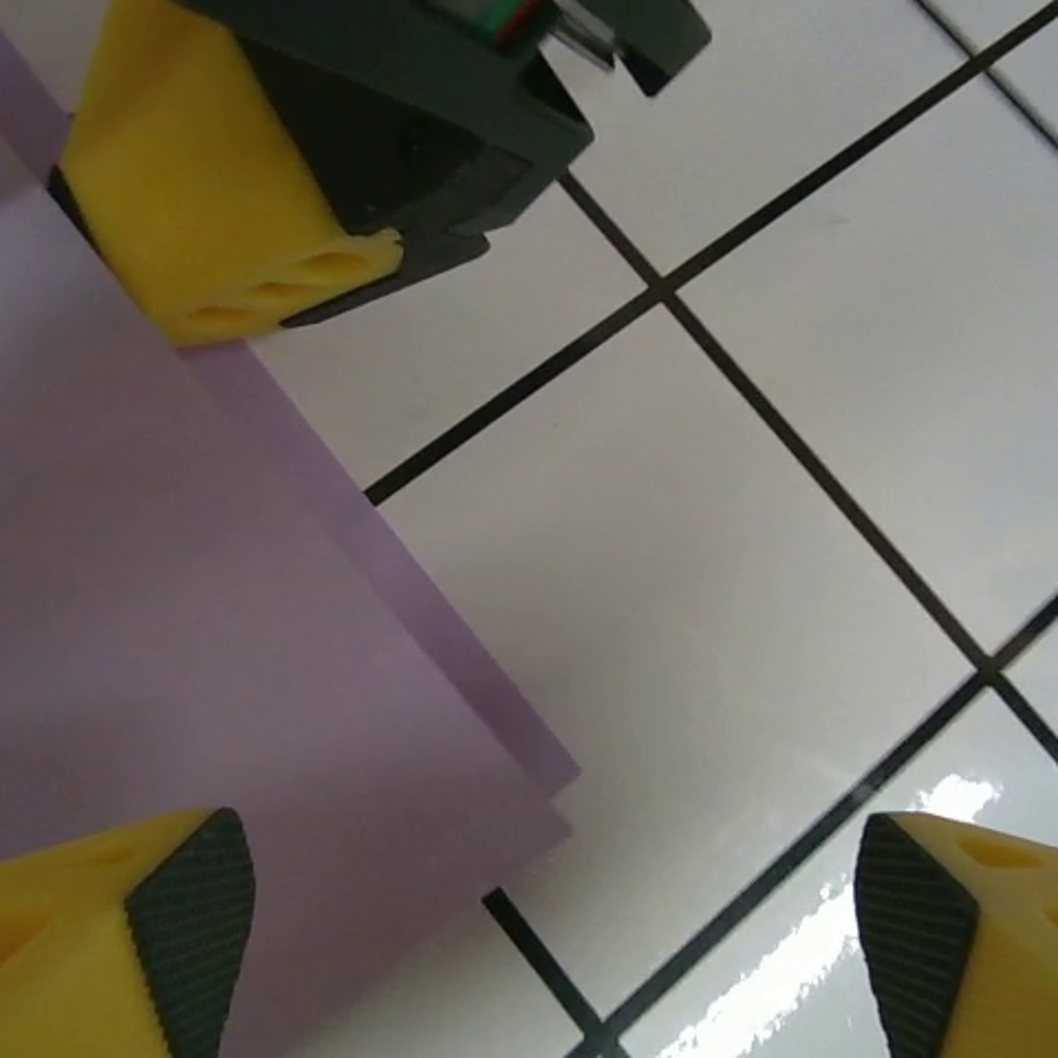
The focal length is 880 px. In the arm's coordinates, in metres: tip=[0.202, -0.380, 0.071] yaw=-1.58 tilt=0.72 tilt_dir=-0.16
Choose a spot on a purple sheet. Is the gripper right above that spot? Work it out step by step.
Purple sheet: pixel (3, 87)
Spot straight below the gripper: (504, 813)
Gap right in the picture: about -0.104 m
Gap up in the picture: about 0.142 m
Picture right, in the arm's axes = (cos(yaw), sin(yaw)) = (cos(-1.58), sin(-1.58)) = (-0.009, -1.000)
Picture up, in the arm's axes = (-sin(yaw), cos(yaw)) = (1.000, -0.009)
Move = gap right * picture right + gap up * picture up = -0.104 * (-0.009, -1.000) + 0.142 * (1.000, -0.009) = (0.143, 0.103) m
New position = tip + move = (0.202, -0.380) + (0.143, 0.103) = (0.345, -0.277) m
Length of the move = sqrt(0.143^2 + 0.103^2) = 0.176 m
Lined up (within 0.02 m)? 0.176 >= 0.02, so no
